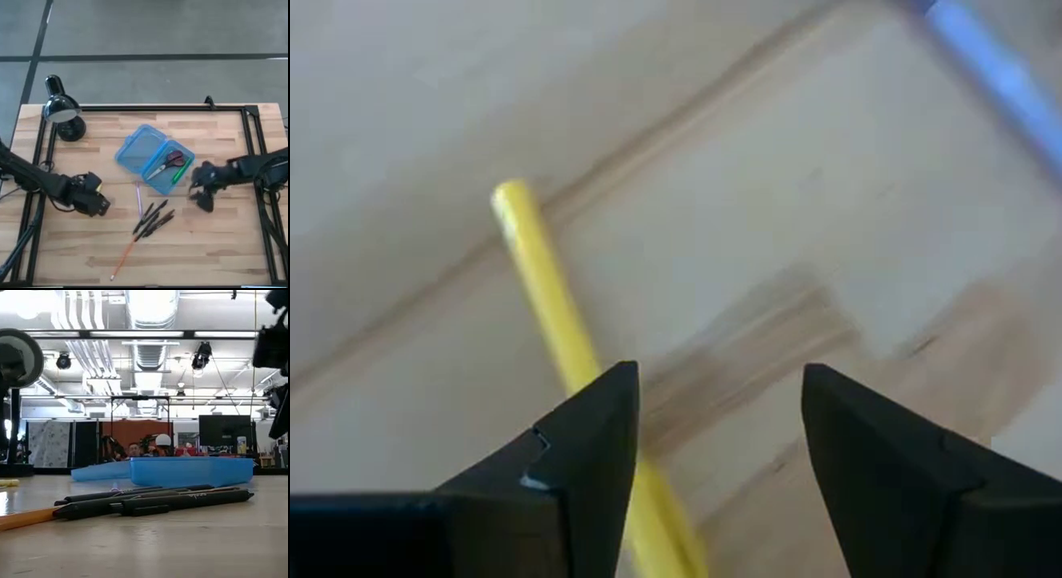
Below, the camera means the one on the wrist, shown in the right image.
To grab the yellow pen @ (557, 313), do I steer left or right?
left

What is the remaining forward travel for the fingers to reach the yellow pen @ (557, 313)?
approx. 3.3 cm

